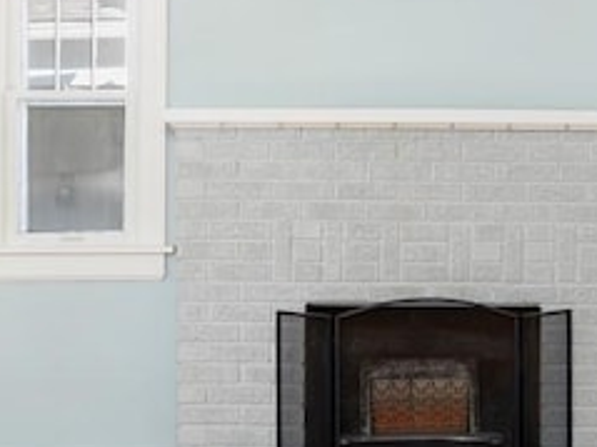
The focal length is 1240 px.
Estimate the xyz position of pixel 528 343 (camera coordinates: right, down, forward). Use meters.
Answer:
(0.83, 0.43, 4.44)

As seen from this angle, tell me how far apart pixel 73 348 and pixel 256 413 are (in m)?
0.82

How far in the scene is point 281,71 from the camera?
15.9ft

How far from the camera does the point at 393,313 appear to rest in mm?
4479

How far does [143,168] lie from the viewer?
4913mm

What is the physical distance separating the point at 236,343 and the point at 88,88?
1.19 metres

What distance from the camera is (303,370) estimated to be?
15.1ft

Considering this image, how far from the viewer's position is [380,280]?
15.2ft

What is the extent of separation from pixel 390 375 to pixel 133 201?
126 cm

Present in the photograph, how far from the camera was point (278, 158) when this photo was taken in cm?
463

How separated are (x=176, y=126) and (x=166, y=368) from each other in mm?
1000

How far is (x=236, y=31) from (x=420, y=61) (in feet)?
2.41

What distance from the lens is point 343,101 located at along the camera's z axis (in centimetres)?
483

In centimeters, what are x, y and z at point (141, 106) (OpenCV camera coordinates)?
(-61, -46, 491)

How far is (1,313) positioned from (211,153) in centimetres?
110

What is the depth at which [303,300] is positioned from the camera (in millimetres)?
4656

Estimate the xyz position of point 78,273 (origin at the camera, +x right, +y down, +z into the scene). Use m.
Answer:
(-0.86, 0.19, 4.96)

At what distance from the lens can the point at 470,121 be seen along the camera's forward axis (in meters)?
4.55
